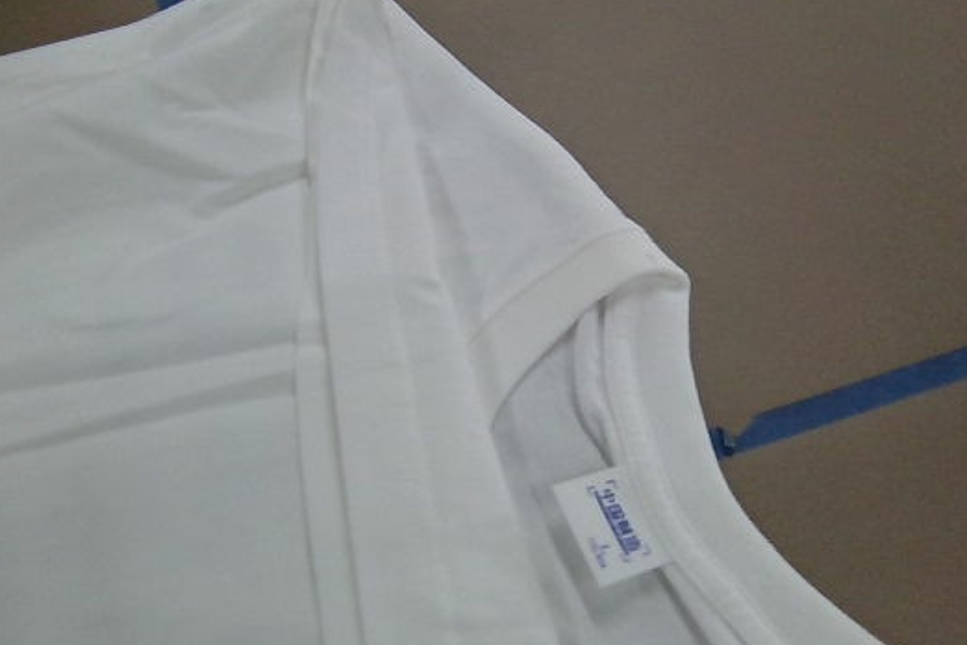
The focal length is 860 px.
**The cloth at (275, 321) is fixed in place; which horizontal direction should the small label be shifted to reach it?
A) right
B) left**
B

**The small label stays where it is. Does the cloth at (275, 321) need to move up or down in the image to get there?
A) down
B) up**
A

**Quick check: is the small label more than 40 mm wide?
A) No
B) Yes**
A

